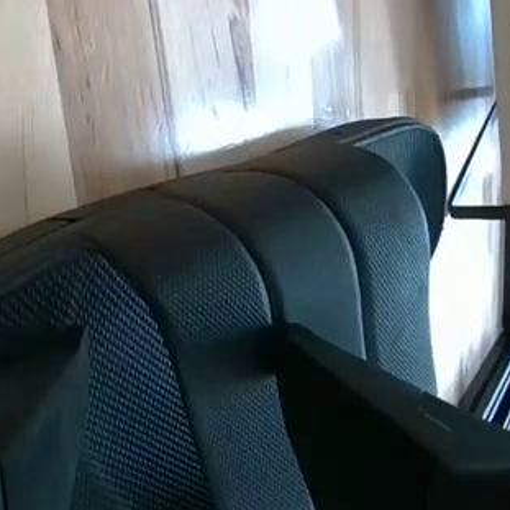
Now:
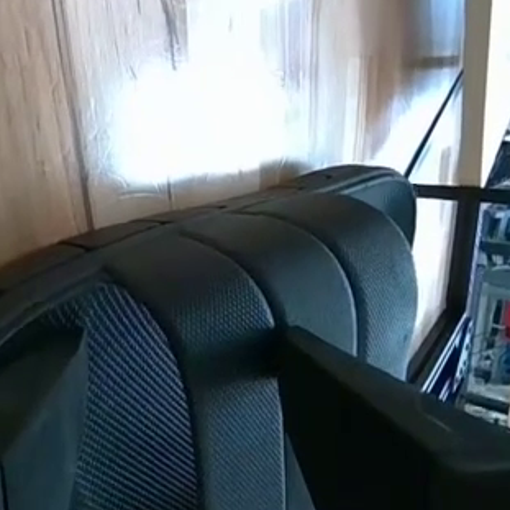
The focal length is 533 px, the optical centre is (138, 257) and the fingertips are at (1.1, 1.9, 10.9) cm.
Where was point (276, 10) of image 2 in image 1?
[323, 56]
